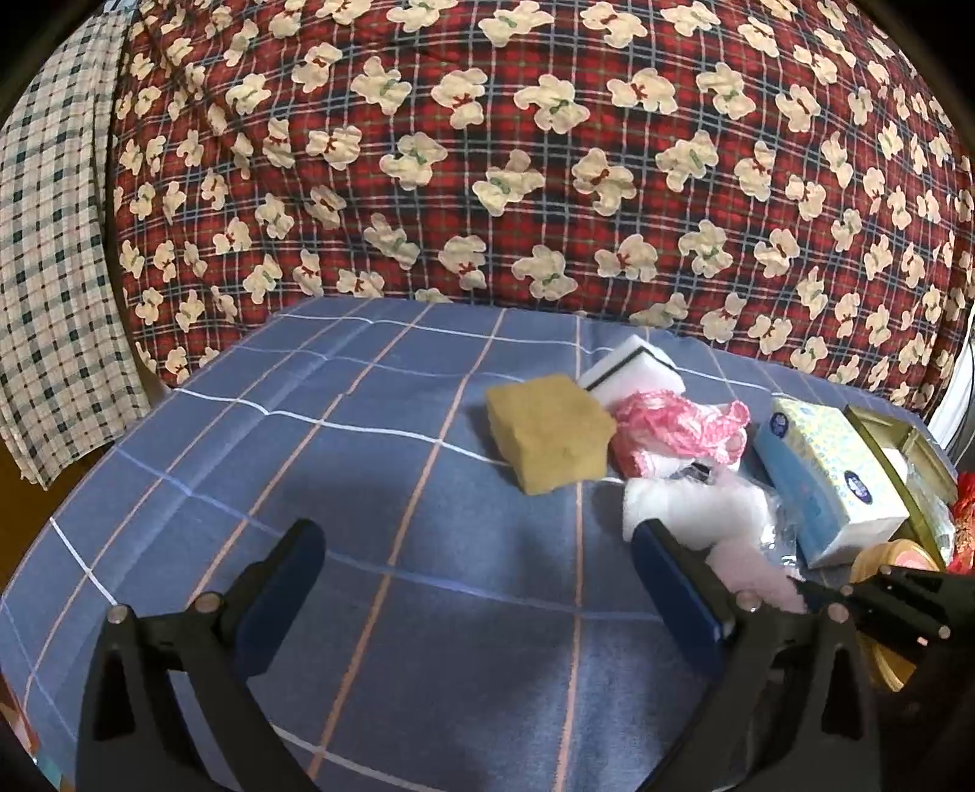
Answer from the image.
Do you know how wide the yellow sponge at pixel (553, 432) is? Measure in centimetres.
It's about 6.6 centimetres across.
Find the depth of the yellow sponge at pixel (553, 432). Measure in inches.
The yellow sponge at pixel (553, 432) sits about 7.6 inches away.
